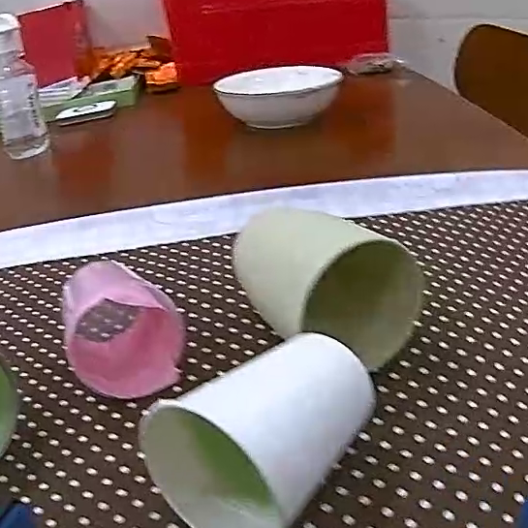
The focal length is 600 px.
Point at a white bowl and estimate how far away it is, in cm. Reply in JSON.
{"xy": [266, 96], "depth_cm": 68.9}
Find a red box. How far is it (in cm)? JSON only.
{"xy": [57, 40], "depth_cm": 99.5}
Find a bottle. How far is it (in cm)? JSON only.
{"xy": [24, 136], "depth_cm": 77.3}
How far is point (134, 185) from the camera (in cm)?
61.6
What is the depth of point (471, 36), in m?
1.056
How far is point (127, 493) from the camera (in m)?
0.275
